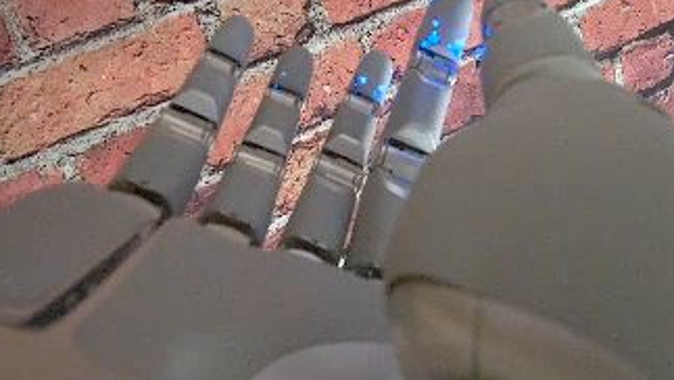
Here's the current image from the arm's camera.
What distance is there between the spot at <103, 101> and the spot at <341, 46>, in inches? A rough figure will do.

9 in

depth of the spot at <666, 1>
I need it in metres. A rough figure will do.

0.55 m

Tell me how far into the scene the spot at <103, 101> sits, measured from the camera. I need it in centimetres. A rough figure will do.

40 cm

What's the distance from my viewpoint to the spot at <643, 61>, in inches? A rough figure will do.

22 in

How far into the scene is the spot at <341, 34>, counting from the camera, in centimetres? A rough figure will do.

44 cm

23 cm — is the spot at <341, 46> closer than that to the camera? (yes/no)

no

